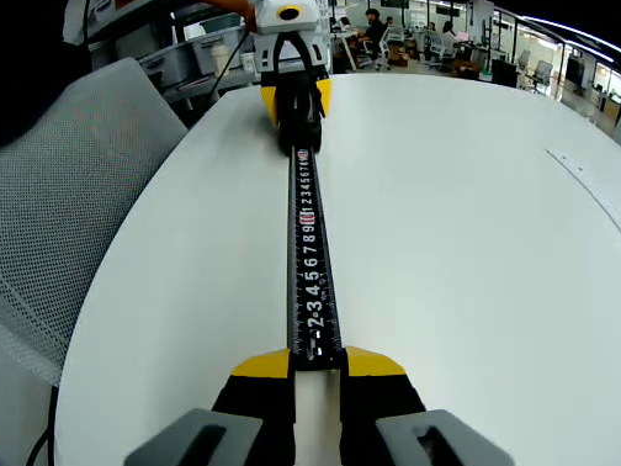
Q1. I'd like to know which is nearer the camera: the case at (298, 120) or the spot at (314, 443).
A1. the spot at (314, 443)

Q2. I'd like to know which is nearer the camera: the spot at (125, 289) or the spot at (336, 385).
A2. the spot at (336, 385)

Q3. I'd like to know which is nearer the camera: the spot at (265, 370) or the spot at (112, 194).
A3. the spot at (265, 370)

